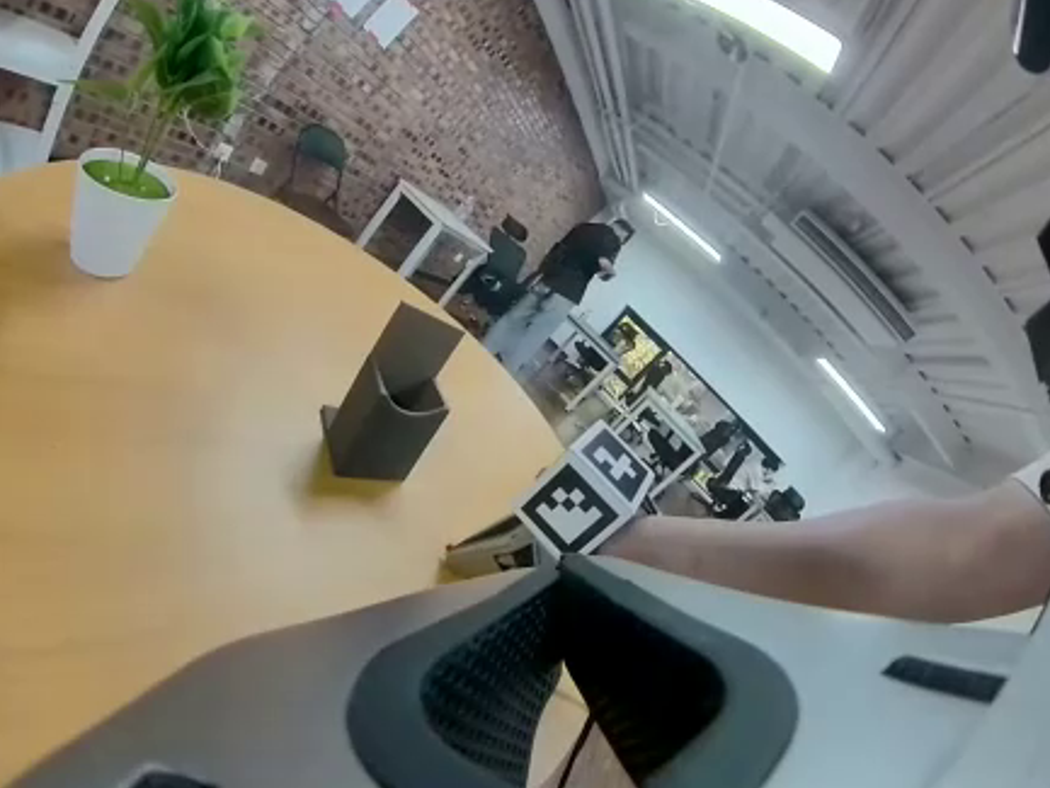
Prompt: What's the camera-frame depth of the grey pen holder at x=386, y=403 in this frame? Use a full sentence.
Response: The range from the camera to the grey pen holder at x=386, y=403 is 11.0 inches.

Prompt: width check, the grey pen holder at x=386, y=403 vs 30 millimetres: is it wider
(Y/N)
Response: Y

